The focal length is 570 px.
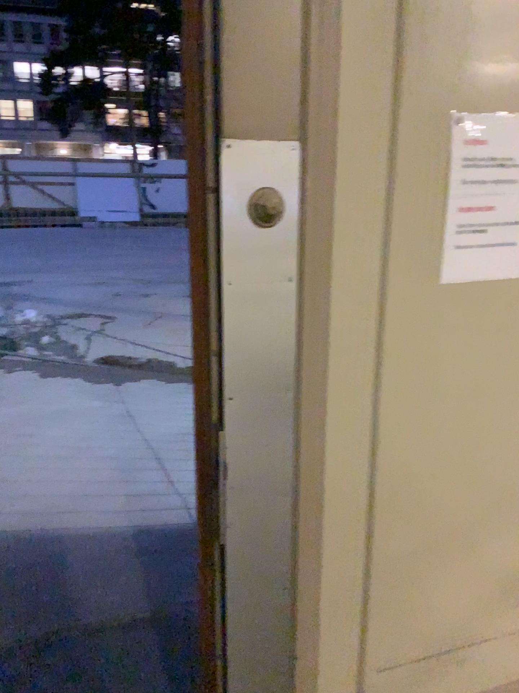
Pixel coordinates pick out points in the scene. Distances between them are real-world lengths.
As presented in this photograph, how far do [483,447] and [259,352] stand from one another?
1.81 feet

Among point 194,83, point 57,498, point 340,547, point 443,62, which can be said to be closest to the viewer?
point 194,83

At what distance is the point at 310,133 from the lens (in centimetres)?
91

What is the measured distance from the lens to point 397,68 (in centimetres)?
94

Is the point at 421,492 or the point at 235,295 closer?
the point at 235,295

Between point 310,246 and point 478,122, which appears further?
point 478,122

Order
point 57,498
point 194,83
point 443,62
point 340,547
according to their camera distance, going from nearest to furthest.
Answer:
point 194,83 < point 443,62 < point 340,547 < point 57,498

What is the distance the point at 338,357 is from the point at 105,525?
2.06 metres

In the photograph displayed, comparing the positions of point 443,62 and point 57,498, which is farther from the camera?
point 57,498

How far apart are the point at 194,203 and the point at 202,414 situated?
360mm

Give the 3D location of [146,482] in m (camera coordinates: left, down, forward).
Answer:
(0.61, 0.78, 3.13)

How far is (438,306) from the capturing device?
3.54 ft

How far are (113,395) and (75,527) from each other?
1974mm

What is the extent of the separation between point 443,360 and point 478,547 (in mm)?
449

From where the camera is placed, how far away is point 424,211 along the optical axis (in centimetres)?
102

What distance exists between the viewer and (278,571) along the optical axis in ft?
3.60

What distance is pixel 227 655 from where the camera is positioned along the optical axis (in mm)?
1114

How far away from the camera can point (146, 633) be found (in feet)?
6.54

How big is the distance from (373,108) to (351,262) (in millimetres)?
252

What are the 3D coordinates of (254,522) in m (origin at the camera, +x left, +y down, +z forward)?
(0.01, 0.34, 1.05)

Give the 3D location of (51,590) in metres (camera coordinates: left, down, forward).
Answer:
(0.81, 0.98, 2.23)

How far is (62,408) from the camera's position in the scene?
14.1 ft

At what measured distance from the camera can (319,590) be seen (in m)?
1.13
